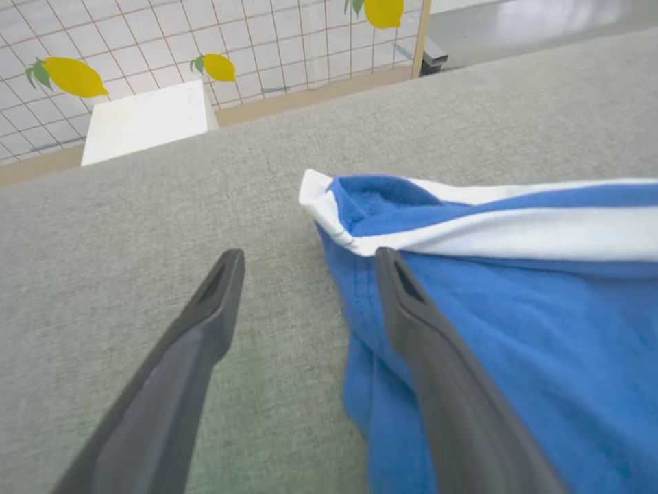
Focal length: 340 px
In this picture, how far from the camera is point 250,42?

Approximately 60.1 centimeters

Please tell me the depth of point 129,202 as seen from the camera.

Approximately 17.9 centimeters

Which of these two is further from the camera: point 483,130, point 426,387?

Point 483,130

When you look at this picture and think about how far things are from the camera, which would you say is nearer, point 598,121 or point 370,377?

Point 370,377

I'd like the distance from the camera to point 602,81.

Approximately 21.7 centimeters

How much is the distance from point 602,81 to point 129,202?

Approximately 29.7 centimeters

